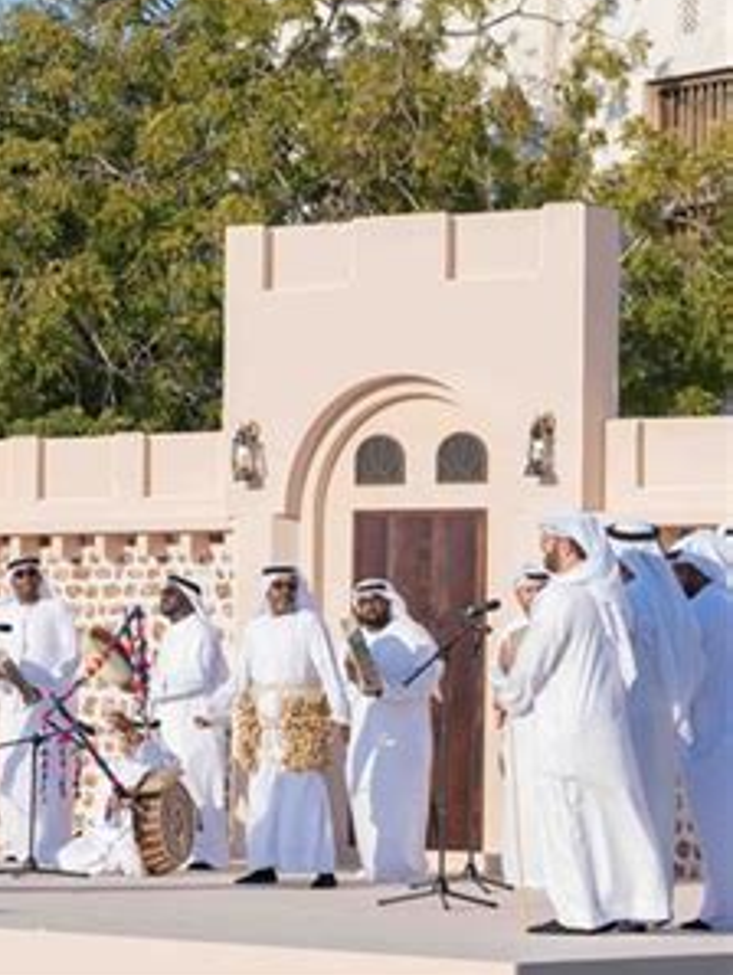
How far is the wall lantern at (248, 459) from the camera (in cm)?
2206.2
